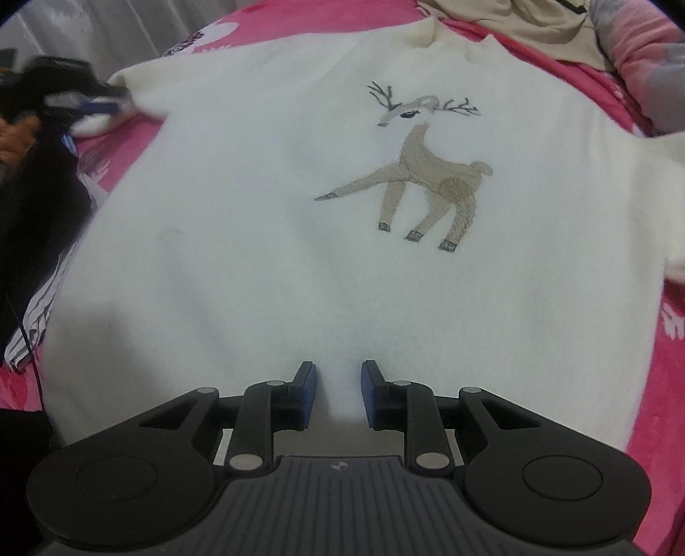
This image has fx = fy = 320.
nearest pick (the point at (341,467), the point at (253,409)) - The point at (341,467).
the point at (114,128) distance from viewpoint - 27.1cm.
viewer distance to the point at (396,422) - 9.0cm.
camera-nearest of the point at (205,494) and the point at (85,145) - The point at (205,494).
estimated 3D distance, the point at (205,494) to the point at (396,422) - 6.2cm.
the point at (166,474) camera distance - 4.6cm.
